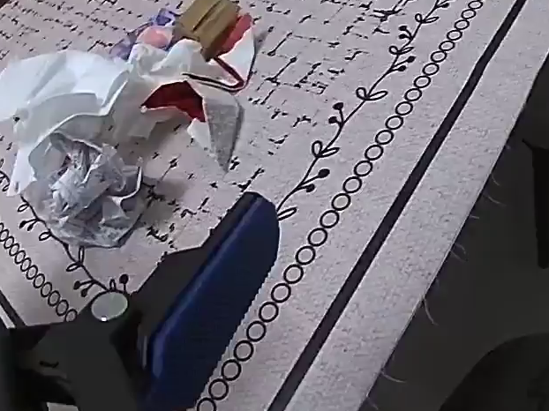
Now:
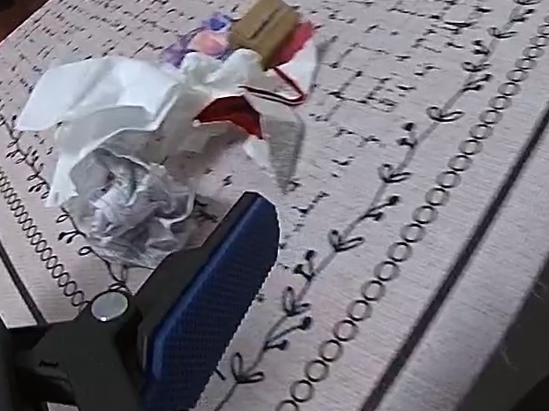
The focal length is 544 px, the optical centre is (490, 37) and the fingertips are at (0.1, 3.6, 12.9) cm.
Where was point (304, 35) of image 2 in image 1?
[243, 26]
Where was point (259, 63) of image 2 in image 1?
[201, 52]
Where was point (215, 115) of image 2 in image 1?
[161, 102]
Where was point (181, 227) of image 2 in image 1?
[131, 205]
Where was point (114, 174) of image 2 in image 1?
[69, 157]
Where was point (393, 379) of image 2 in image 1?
[325, 336]
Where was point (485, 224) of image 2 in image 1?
[408, 192]
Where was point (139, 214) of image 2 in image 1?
[92, 192]
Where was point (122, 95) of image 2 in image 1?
[75, 85]
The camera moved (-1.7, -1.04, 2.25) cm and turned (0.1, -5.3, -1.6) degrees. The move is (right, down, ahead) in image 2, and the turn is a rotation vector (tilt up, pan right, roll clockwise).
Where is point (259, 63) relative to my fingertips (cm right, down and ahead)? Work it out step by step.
Match in image 1: (201, 52)
Lens distortion: large, but it has little effect on this depth
Corrected for the turn = (201, 52) rotated by (-0.1, 5.3, 1.6) degrees = (262, 45)
Parallax in y = 45 - 63 = -18 px
Pixels from centre = 45 - 37 = 8 px
Depth = (focal length * move down - pixels from centre * move ahead) / parallax = (544 * (-1.04) - 8 * 2.25) / (-18) = (-565.76 - 18) / (-18) = -583.76 / (-18) = 32.4 cm
Right of the camera ~ -14.7 cm
Down from the camera ~ 1.6 cm
Offset = (right, down, depth) - fingertips = (-14.7, 1.6, 32.4) - (0.1, 3.6, 12.9) = (-14.8, -2.0, 19.5) cm
Is that point where the fingertips would close? no
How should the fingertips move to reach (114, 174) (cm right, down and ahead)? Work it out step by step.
Match in image 1: (69, 157)
Lens distortion: large, but it has little effect on this depth
Corrected for the turn = (69, 157) rotated by (-0.1, 5.3, 1.6) degrees = (141, 140)
Parallax in y = 140 - 174 = -34 px
Pixels from centre = 140 - 37 = 103 px
Depth = (focal length * move down - pixels from centre * move ahead) / parallax = (544 * (-1.04) - 103 * 2.25) / (-34) = (-565.76 - 231.75) / (-34) = -797.51 / (-34) = 23.5 cm
Right of the camera ~ -20.3 cm
Down from the camera ~ 7.4 cm
Offset = (right, down, depth) - fingertips = (-20.3, 7.4, 23.5) - (0.1, 3.6, 12.9) = (-20.4, 3.8, 10.6) cm
Is that point where the fingertips would close? no
